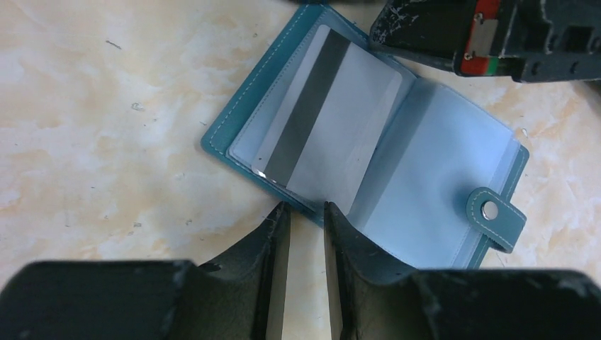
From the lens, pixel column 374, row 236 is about 15 cm away.
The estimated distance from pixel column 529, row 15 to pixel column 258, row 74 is 11 cm.
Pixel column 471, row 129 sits 17 cm from the camera.
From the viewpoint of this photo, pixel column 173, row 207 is 14 cm away.
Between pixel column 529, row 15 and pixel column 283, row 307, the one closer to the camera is pixel column 529, row 15.
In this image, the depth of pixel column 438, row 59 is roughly 12 cm.
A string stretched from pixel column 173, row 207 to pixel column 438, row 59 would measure 13 cm.
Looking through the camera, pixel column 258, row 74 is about 15 cm away.
